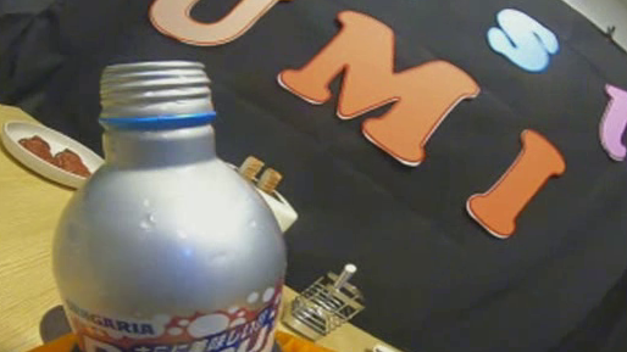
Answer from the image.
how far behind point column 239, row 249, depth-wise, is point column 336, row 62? 72.8 cm
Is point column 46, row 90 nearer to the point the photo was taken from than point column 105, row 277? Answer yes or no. no
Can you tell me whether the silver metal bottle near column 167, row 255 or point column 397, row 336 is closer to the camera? the silver metal bottle near column 167, row 255
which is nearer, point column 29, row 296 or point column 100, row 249 point column 100, row 249
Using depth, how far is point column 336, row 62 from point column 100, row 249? 80.3 cm
